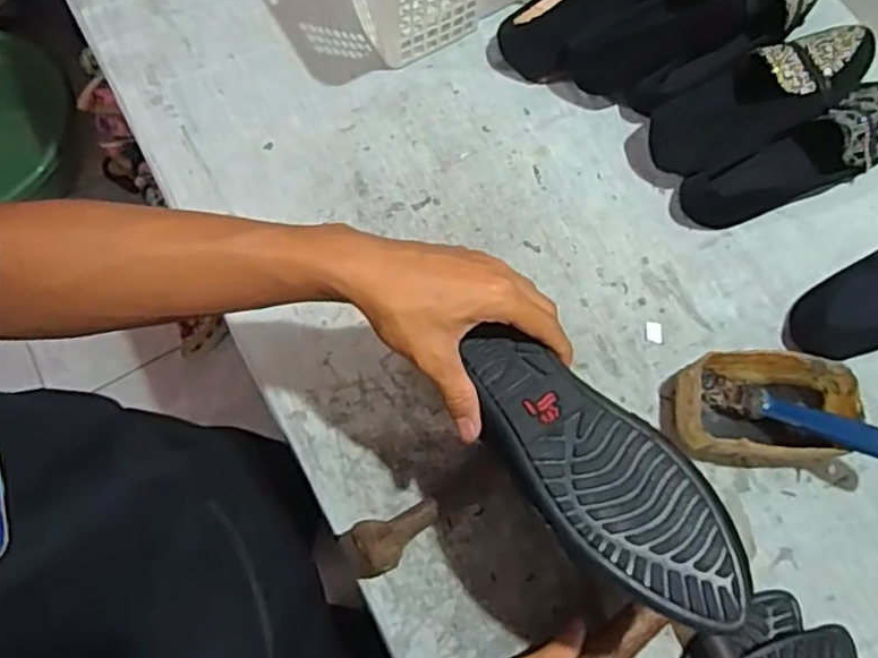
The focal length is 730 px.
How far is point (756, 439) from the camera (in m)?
0.544
